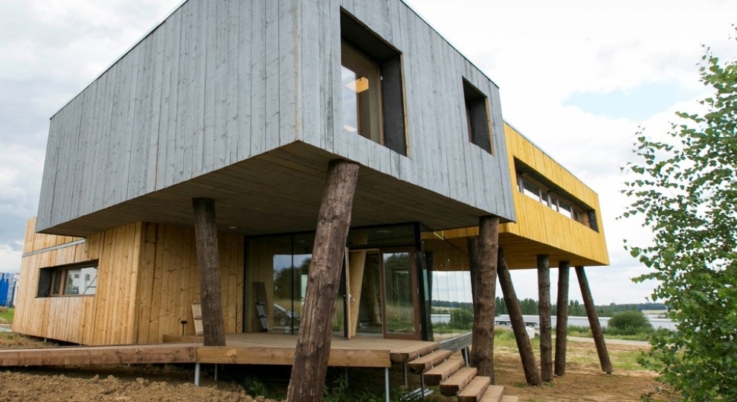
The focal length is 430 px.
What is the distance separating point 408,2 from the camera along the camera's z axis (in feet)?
23.2

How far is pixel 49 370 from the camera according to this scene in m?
7.03

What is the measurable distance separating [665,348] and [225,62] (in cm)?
682

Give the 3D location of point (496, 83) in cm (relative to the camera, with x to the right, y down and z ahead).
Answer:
(289, -266, 972)

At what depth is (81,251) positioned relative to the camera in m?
10.5

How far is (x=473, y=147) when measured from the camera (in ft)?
26.2

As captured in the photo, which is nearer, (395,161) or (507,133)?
(395,161)

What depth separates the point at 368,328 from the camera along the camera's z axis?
29.0 ft

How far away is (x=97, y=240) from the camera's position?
9.83 meters

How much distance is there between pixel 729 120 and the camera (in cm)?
576

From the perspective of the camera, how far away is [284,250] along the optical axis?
32.9ft

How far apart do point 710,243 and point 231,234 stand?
9.04 meters

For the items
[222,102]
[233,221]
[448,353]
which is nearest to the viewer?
[222,102]

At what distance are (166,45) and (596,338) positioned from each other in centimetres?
1620

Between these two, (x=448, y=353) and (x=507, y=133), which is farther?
(x=507, y=133)

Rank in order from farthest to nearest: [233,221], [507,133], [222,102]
[507,133], [233,221], [222,102]

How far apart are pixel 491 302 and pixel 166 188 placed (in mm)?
5941

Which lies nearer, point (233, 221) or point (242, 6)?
point (242, 6)

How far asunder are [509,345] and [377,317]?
18720mm

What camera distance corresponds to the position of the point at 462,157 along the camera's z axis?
7.54 meters

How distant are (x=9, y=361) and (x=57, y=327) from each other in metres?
4.48

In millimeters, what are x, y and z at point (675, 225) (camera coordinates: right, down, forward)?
(4344, 352, 6086)

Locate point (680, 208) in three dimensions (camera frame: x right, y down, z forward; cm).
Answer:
(445, 10, 614)
